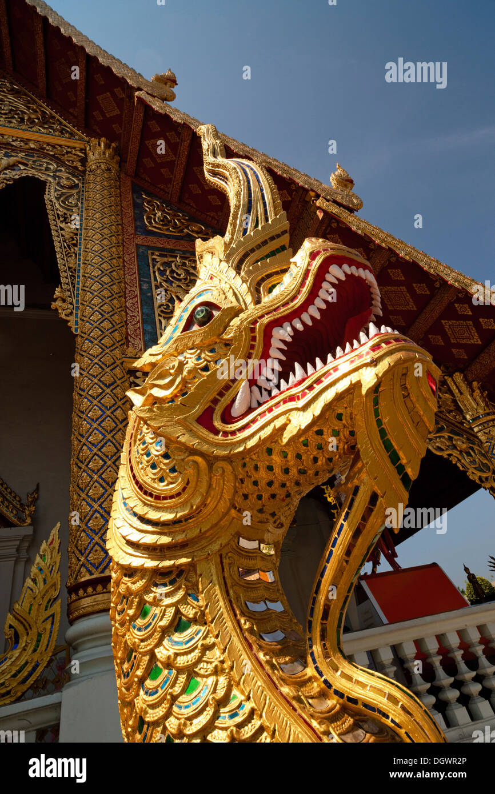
How far is the white column base at (x=90, y=684) from where the picture was taken? Round it. Depth: 4.3 metres.
